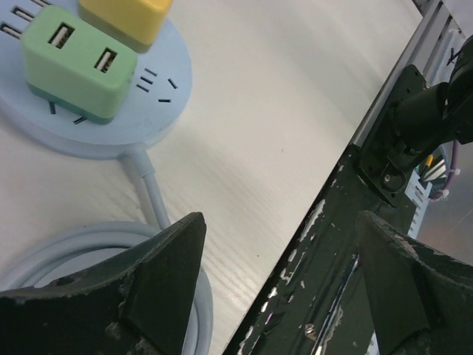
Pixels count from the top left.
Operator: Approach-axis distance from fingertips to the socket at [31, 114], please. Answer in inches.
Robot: 1.8
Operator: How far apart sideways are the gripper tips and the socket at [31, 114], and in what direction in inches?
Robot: left: 4.9
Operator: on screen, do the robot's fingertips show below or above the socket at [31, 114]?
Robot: below
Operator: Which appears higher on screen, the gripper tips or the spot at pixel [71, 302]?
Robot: the gripper tips
